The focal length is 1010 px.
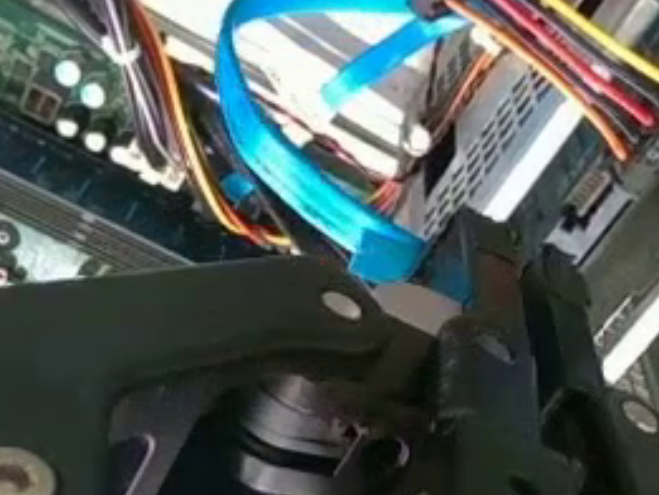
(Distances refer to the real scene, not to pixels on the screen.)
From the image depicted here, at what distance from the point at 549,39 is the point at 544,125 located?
0.021 m

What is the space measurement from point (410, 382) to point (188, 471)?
0.086 ft

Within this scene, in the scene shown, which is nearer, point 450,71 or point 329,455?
point 329,455

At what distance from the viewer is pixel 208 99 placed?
283 mm

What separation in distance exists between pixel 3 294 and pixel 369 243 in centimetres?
7.5

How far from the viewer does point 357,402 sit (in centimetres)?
10.8

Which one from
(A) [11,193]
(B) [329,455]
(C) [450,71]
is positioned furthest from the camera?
(A) [11,193]

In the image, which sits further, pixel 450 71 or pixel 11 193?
pixel 11 193

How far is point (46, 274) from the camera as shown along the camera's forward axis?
0.368m

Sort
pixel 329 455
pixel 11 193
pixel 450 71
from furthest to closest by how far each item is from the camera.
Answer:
1. pixel 11 193
2. pixel 450 71
3. pixel 329 455

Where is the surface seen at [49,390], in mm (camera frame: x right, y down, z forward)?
(-22, 11, 82)

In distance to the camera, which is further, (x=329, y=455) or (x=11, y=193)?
(x=11, y=193)

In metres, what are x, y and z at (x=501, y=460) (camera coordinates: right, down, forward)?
(0.016, 0.020, 0.090)

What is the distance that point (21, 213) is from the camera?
346 mm

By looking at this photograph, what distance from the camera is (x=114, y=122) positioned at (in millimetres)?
335

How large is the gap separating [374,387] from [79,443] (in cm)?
4.0

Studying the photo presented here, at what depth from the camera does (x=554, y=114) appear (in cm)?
18.7

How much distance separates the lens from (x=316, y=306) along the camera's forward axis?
0.361 feet

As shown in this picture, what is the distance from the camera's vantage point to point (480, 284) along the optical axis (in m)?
0.131

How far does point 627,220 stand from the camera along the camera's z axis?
7.45 inches

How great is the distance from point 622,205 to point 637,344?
32 millimetres

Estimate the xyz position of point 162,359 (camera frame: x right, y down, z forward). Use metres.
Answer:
(-0.015, 0.010, 0.091)

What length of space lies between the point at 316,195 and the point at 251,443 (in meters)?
0.062
